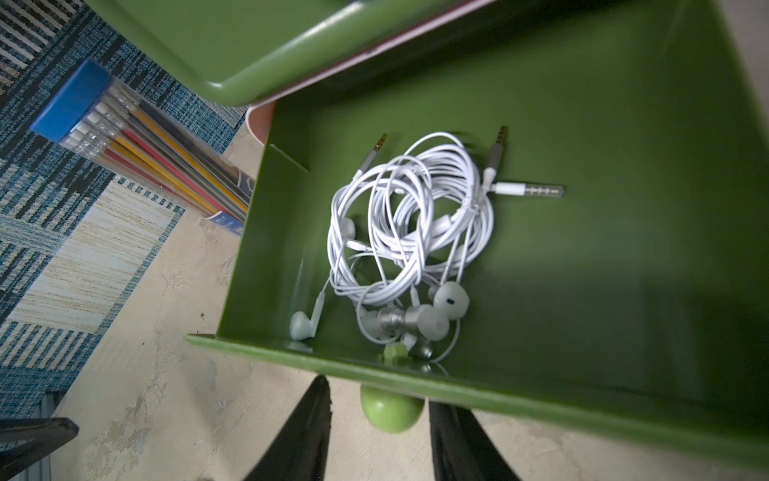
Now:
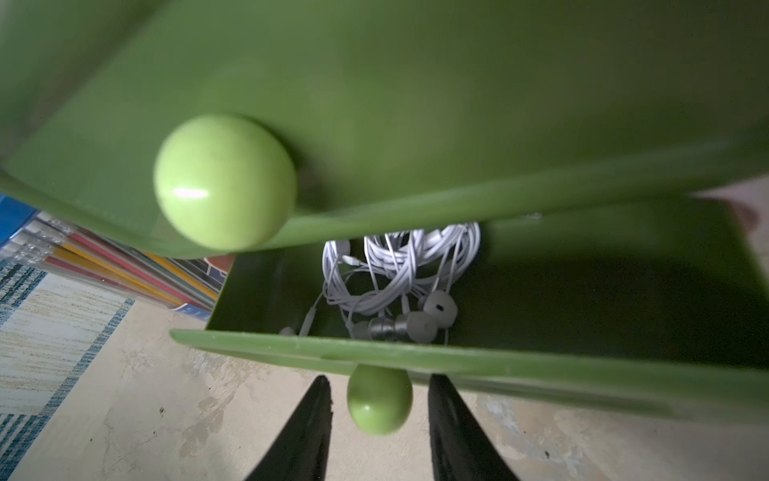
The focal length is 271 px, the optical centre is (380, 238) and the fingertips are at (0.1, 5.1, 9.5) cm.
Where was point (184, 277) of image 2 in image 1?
[220, 188]
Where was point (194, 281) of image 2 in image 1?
[228, 192]
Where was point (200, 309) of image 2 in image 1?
[232, 218]
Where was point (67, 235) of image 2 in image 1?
[120, 129]
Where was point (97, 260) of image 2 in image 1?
[150, 161]
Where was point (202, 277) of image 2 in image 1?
[234, 189]
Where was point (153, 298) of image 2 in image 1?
[194, 204]
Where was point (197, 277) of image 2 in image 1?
[230, 189]
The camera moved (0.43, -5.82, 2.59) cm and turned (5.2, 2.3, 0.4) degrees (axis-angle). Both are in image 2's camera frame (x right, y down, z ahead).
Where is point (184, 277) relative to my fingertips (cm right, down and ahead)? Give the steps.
In image 1: (220, 188)
Lens distortion: small, but non-square pixels can throw off triangulation
Estimated depth ≈ 26.0 cm
Right of the camera ≈ -18.8 cm
Down from the camera ≈ 3.5 cm
Offset = (right, down, depth) − fingertips = (-18.8, 3.5, 26.0) − (0.1, 5.1, 9.5) = (-18.9, -1.6, 16.5) cm
Between the fingers? no
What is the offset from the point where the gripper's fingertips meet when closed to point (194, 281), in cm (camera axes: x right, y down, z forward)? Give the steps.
In image 1: (228, 192)
Lens distortion: small, but non-square pixels can throw off triangulation
Estimated depth ≈ 26.7 cm
Right of the camera ≈ -18.3 cm
Down from the camera ≈ 4.0 cm
Offset = (right, down, depth) − fingertips = (-18.3, 4.0, 26.7) − (0.1, 5.1, 9.5) = (-18.4, -1.1, 17.2) cm
Between the fingers? no
